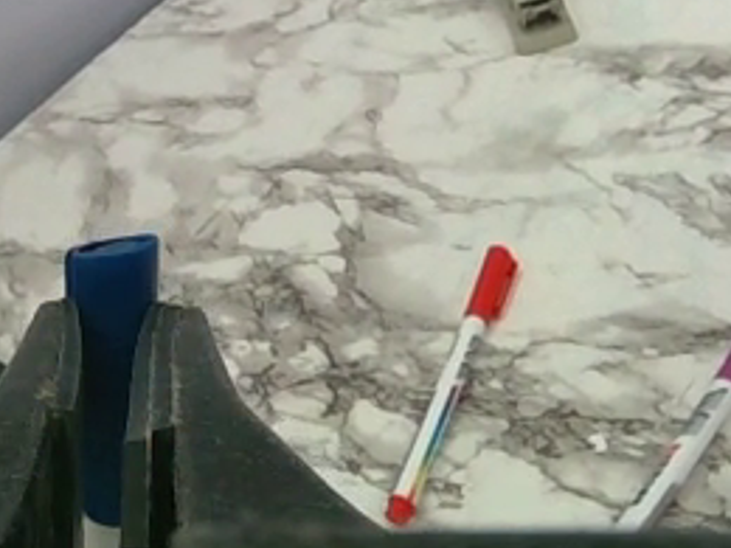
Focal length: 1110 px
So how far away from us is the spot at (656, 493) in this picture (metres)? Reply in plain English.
In this image, the depth of the spot at (656, 493) is roughly 0.406 m.

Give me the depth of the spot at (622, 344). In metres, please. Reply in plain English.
The spot at (622, 344) sits 0.467 m from the camera.

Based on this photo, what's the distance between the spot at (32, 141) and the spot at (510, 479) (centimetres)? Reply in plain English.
The spot at (32, 141) and the spot at (510, 479) are 41.7 cm apart.

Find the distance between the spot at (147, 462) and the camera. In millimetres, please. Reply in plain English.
The camera sees the spot at (147, 462) at a depth of 90 mm.

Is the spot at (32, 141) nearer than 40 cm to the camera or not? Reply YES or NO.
NO.

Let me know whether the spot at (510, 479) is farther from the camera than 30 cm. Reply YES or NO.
YES.

